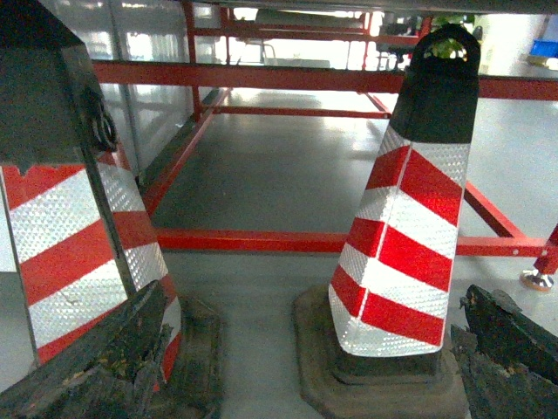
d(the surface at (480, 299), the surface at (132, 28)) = 140 centimeters
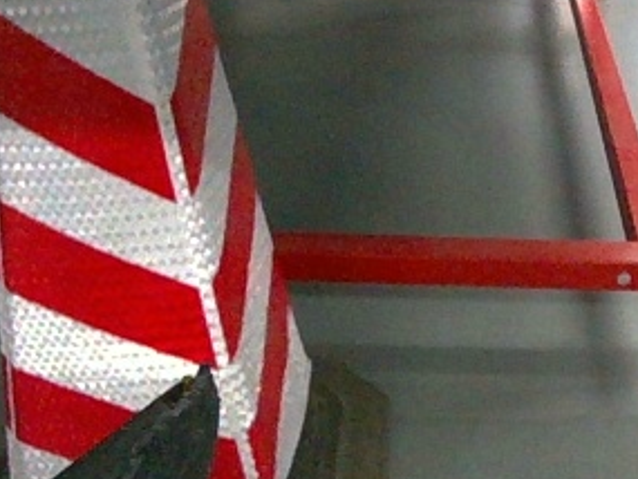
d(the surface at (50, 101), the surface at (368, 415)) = 46 centimeters
